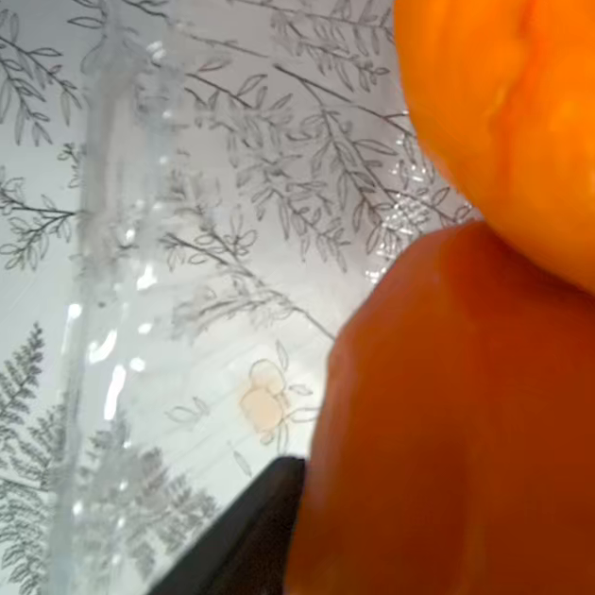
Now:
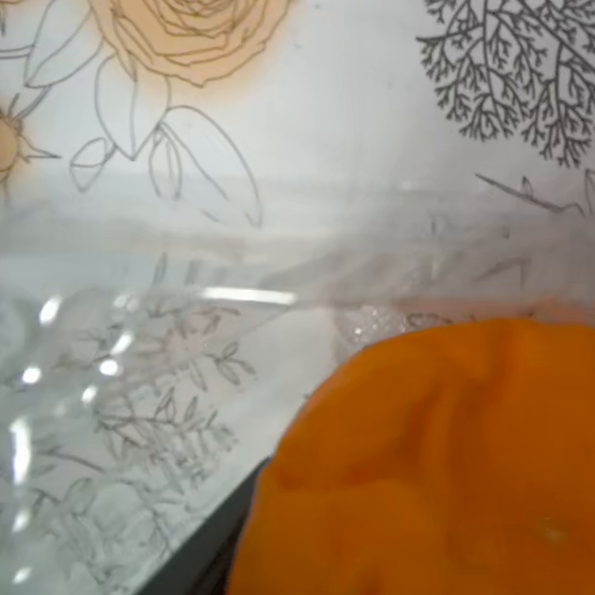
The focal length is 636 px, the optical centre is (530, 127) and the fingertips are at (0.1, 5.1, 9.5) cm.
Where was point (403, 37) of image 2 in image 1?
out of view
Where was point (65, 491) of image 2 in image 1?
[240, 86]
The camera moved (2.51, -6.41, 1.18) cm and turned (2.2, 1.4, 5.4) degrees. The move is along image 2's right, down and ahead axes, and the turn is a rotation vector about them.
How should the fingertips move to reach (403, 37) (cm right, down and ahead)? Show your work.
Same point in image 1: out of view, so can't triangulate
Depth ≈ 10.9 cm
Right of the camera = (x − centre x) × depth / focal length = (403 − 530) × 10.9 / 636 = -2.2 cm
Down from the camera = (y − centre y) × depth / focal length = (37 − 127) × 10.9 / 636 = -1.5 cm
From the fingertips = (right, down, depth) − fingertips = (-2.2, -1.5, 10.9) − (0.1, 5.1, 9.5) = (-2.3, -6.6, 1.4) cm
Would closing now pinch that exact spot? no
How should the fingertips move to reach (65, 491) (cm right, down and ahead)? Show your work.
Same point in image 1: (240, 86)
Lens distortion: small
Corrected for the turn = (240, 86) rotated by (-2.2, -1.4, -5.4) degrees = (220, 139)
Shift in y = 139 − 491 = -352 px
Pixels from centre = 139 − 127 = 12 px
Depth = (focal length × move down − pixels from centre × move ahead) / shift = (636 × (-6.41) − 12 × 1.18) / (-352) = (-4076.76 − 14.16) / (-352) = -4090.92 / (-352) = 11.6 cm
Right of the camera ≈ -8.5 cm
Down from the camera ≈ 6.2 cm
From the fingertips = (right, down, depth) − fingertips = (-8.5, 6.2, 11.6) − (0.1, 5.1, 9.5) = (-8.6, 1.1, 2.1) cm
Would closing now pinch that exact spot? no
